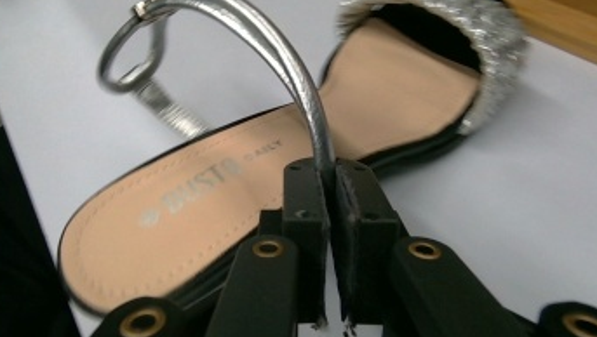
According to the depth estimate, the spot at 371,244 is 7.2 centimeters from the camera.
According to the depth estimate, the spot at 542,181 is 16.0 centimeters from the camera.
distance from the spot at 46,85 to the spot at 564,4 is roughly 32.2 centimeters
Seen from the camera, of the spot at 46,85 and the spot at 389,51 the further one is the spot at 46,85.
